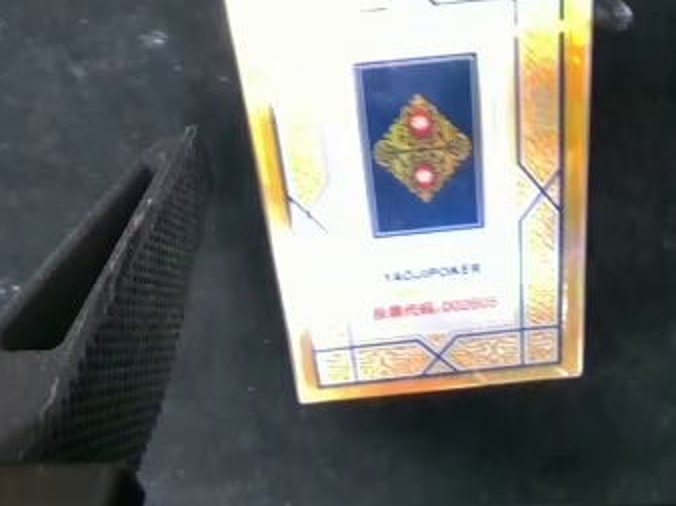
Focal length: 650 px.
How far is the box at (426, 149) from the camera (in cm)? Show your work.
True size ≈ 6.0 cm
Endpoints: (256, 165), (587, 135)
Size in the image = √((587 - 256)² + (165 - 135)²) = 332 px
Depth = focal length · true size / size in the image = 650 · 6.0 / 332 = 11.7 cm
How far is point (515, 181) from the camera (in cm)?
12.1
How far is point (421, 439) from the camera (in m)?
0.164
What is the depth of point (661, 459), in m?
0.172
